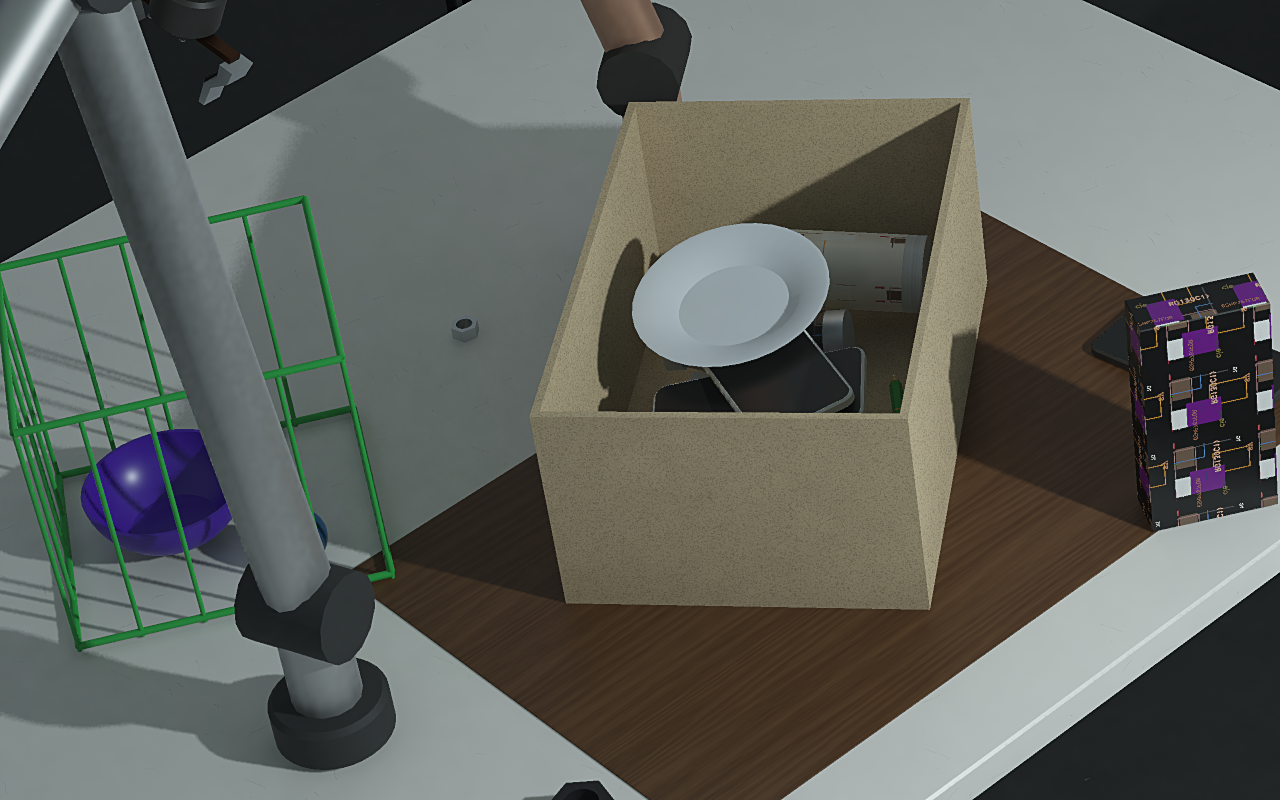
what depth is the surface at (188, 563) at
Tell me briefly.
It's 2.64 m away.
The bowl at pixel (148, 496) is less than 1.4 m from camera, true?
No.
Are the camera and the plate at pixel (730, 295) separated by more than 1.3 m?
Yes.
